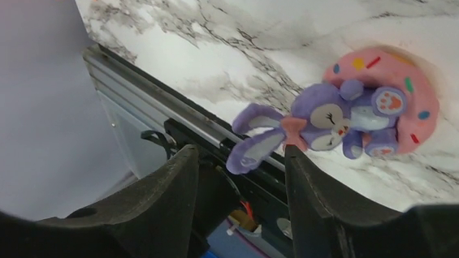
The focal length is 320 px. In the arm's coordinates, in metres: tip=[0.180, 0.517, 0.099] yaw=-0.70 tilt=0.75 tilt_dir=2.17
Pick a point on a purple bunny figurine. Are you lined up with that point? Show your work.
Purple bunny figurine: at (318, 123)
Where the gripper would land, going straight down: (268, 129)
Offset right in the image: about 0.020 m
Offset up in the image: about 0.005 m
Image right, in the arm's axes = (cos(yaw), sin(yaw)) = (cos(-0.70), sin(-0.70)) = (0.765, -0.644)
Image up, in the arm's axes = (-sin(yaw), cos(yaw)) = (0.644, 0.765)
Move = offset right * image right + offset up * image up = 0.020 * (0.765, -0.644) + 0.005 * (0.644, 0.765) = (0.019, -0.009) m
New position = tip + move = (0.180, 0.517) + (0.019, -0.009) = (0.199, 0.508) m
Length of the move = sqrt(0.019^2 + (-0.009)^2) = 0.021 m
Lined up (within 0.02 m)? 0.021 >= 0.02, so no
